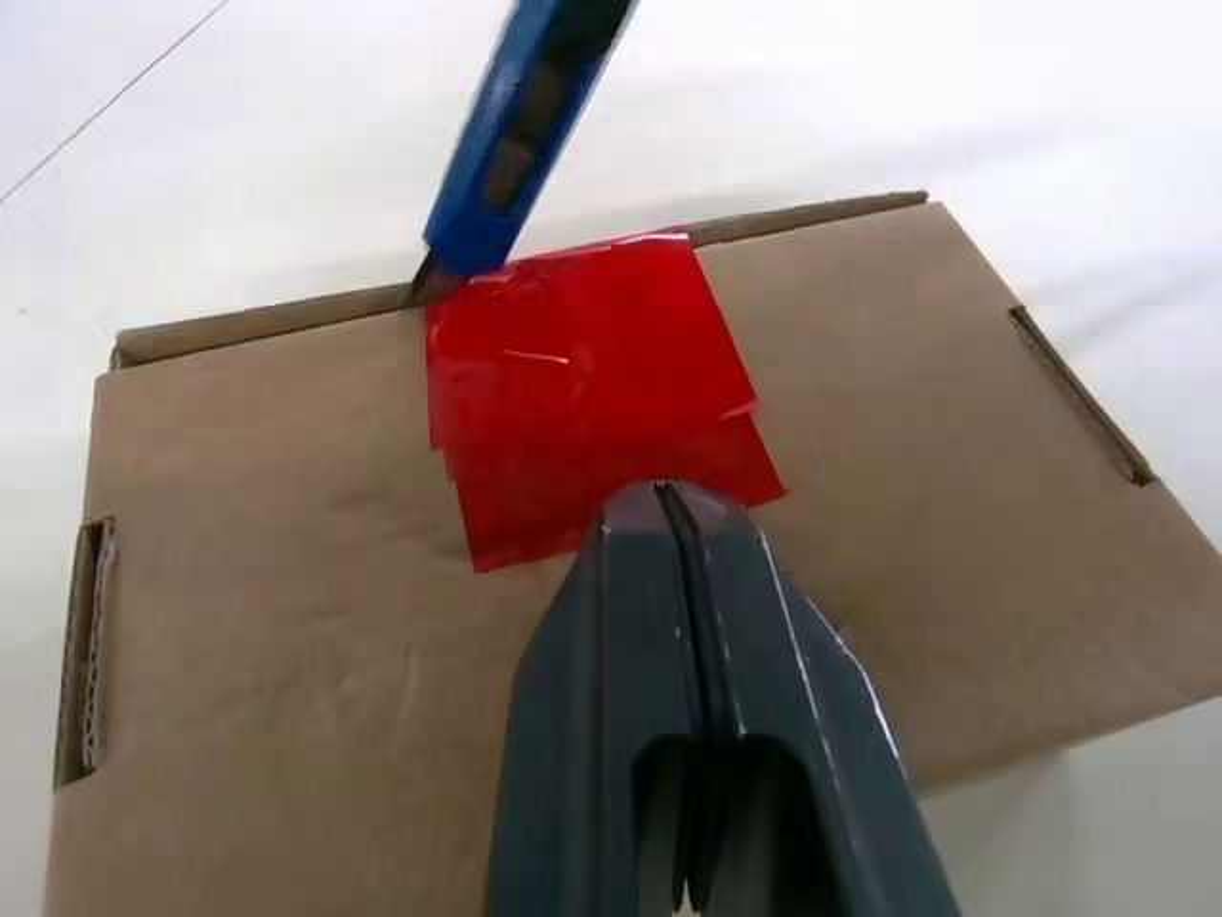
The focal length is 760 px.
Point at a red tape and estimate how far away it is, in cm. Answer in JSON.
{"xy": [583, 392], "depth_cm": 11.7}
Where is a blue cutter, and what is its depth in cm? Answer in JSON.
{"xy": [520, 119], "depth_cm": 10.7}
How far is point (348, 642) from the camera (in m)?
0.096
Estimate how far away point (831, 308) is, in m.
0.130
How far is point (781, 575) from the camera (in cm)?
7.1
